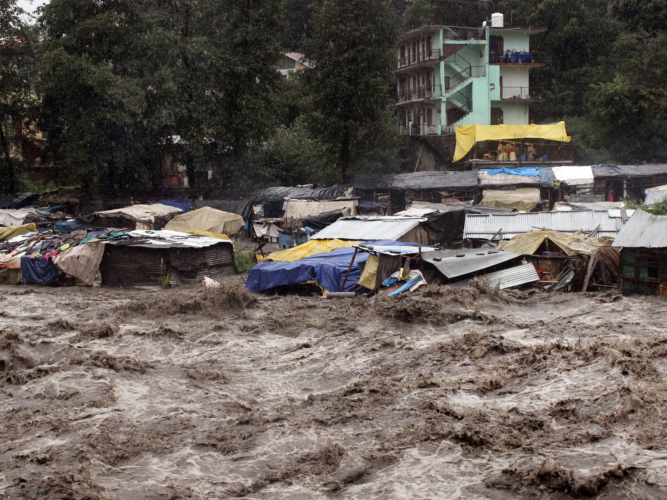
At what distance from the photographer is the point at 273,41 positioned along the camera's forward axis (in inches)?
1469

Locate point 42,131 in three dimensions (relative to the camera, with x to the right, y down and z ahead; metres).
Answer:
(-15.36, -6.26, 38.79)

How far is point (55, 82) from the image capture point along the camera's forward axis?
34.6 meters

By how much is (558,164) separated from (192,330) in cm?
3002

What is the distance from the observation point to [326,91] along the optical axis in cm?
3682

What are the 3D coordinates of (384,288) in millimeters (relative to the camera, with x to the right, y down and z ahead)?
(1451, 1078, 20271)

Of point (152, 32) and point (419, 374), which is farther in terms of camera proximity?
point (152, 32)

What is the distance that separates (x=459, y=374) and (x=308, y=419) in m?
3.10

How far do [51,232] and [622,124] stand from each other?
32.3 m

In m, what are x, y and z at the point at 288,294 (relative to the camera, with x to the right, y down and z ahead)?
(-1.34, 1.33, 21.85)

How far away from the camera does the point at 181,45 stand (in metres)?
36.0

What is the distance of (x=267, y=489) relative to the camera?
8553mm

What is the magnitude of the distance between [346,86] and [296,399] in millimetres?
26732

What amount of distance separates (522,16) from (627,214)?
1184 inches

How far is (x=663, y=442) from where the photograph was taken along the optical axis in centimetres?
880

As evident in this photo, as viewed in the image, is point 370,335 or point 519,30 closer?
point 370,335

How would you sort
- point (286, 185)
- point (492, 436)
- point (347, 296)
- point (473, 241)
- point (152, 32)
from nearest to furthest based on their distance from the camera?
point (492, 436) → point (347, 296) → point (473, 241) → point (152, 32) → point (286, 185)

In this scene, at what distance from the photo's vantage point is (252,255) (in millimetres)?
27861

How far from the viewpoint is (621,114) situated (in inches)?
1662

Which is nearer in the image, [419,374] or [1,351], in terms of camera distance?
[419,374]

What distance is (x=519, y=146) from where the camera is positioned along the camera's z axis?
1658 inches

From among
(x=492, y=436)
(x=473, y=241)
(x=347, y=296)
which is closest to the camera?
(x=492, y=436)

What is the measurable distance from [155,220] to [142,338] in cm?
1629
